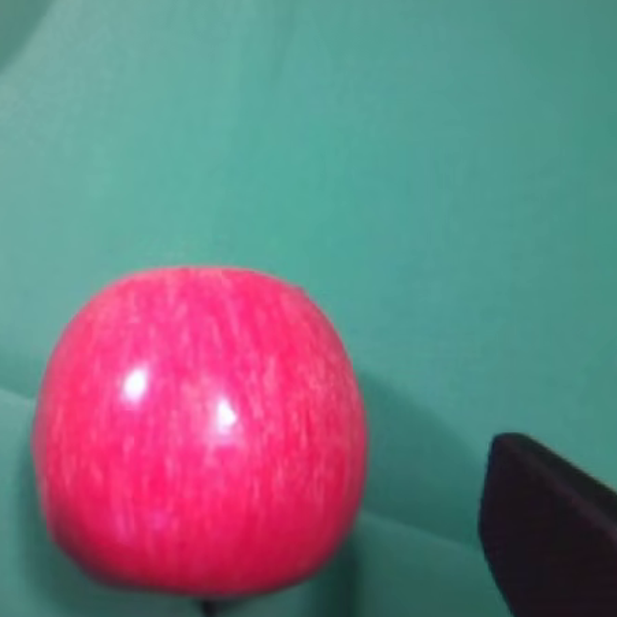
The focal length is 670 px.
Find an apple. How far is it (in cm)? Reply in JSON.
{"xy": [201, 423], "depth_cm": 12.2}
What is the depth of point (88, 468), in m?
0.126
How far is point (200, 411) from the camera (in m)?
0.123
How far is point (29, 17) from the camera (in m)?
0.223
